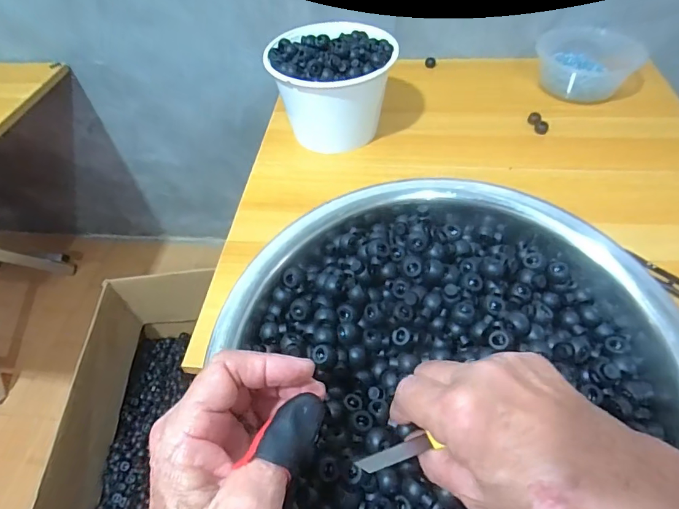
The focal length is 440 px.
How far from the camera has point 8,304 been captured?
1.067 metres

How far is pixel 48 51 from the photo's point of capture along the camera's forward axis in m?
0.816

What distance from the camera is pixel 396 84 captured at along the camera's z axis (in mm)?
702

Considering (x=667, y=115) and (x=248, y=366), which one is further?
(x=667, y=115)

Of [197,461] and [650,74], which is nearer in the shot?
[197,461]

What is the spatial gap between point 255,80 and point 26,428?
843mm

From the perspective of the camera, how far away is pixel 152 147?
0.978 m

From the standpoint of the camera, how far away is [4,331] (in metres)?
1.031

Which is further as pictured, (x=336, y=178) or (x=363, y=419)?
(x=336, y=178)

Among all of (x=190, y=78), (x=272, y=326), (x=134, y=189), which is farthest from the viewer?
(x=134, y=189)

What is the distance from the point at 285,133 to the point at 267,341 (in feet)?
1.250

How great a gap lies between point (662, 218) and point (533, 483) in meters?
0.428

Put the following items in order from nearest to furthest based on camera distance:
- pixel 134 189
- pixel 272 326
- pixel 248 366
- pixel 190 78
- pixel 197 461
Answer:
pixel 197 461 → pixel 248 366 → pixel 272 326 → pixel 190 78 → pixel 134 189

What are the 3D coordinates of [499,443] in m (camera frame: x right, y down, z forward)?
(0.077, 0.091, 0.211)

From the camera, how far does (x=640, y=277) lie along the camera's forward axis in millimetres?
324

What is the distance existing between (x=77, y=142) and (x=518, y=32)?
3.047 feet

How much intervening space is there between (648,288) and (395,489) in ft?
0.749

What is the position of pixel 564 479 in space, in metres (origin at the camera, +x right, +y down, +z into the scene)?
(0.102, 0.102, 0.200)

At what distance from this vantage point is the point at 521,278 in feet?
1.150

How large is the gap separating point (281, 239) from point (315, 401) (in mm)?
158

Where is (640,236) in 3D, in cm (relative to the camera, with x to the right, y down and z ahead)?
(33.3, -2.0, 48.8)

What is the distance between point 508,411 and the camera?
0.217 m

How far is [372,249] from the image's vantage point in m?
0.350
